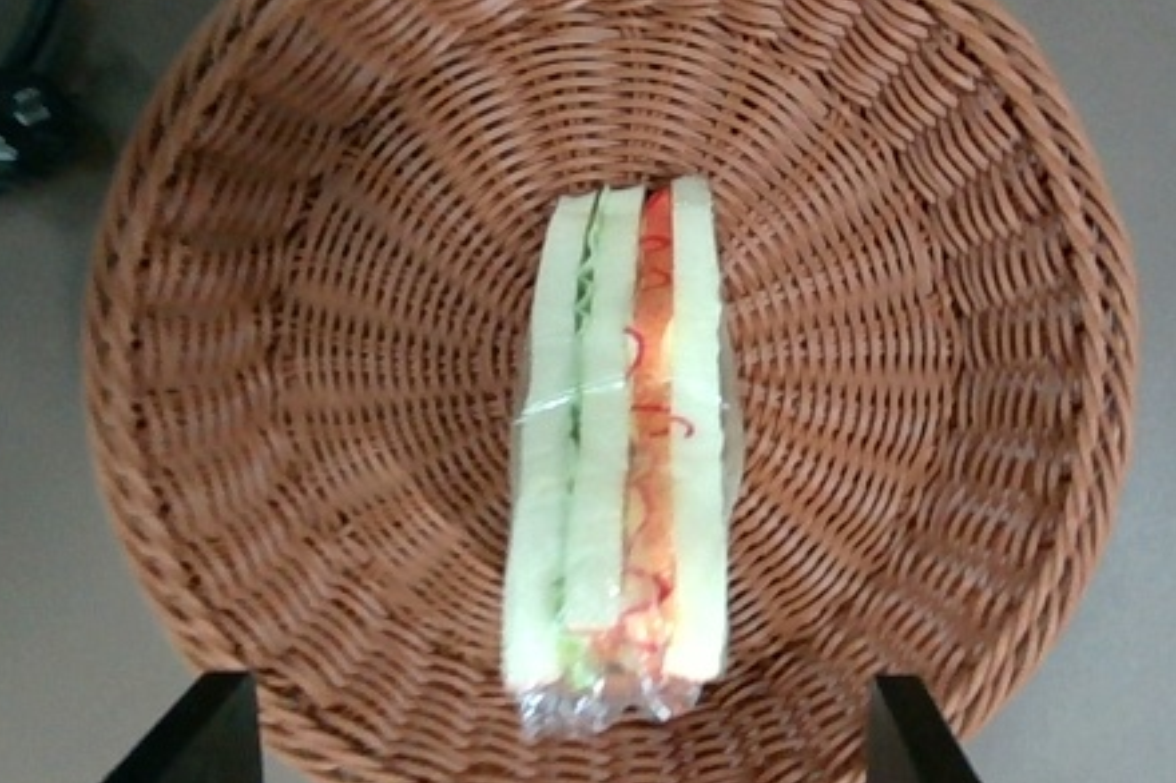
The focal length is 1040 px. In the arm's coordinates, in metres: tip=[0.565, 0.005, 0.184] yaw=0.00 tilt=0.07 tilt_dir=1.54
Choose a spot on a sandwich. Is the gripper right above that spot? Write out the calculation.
Sandwich: pixel (621, 479)
Spot straight below the gripper: (591, 564)
Error right in the picture ≈ 0.007 m
Error up in the picture ≈ 0.015 m
Picture right, in the arm's axes = (cos(yaw), sin(yaw)) = (cos(0.00), sin(0.00)) = (1.000, 0.000)
Picture up, in the arm's axes = (-sin(yaw), cos(yaw)) = (0.000, 1.000)
Move = error right × picture right + error up × picture up = 0.007 × (1.000, 0.000) + 0.015 × (0.000, 1.000) = (0.007, 0.015) m
New position = tip + move = (0.565, 0.005) + (0.007, 0.015) = (0.572, 0.020) m
Distance to move = √(0.007² + 0.015²) = 0.017 m
Lined up (within 0.02 m)? 0.017 < 0.02, so yes
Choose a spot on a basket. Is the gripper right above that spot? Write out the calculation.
Basket: pixel (265, 236)
Spot straight below the gripper: (591, 564)
Error right in the picture ≈ -0.103 m
Error up in the picture ≈ 0.074 m
Picture right, in the arm's axes = (cos(yaw), sin(yaw)) = (cos(0.00), sin(0.00)) = (1.000, 0.000)
Picture up, in the arm's axes = (-sin(yaw), cos(yaw)) = (0.000, 1.000)
Move = error right × picture right + error up × picture up = -0.103 × (1.000, 0.000) + 0.074 × (0.000, 1.000) = (-0.103, 0.074) m
New position = tip + move = (0.565, 0.005) + (-0.103, 0.074) = (0.462, 0.079) m
Distance to move = √((-0.103)² + 0.074²) = 0.127 m
Lined up (within 0.02 m)? 0.127 ≥ 0.02, so no
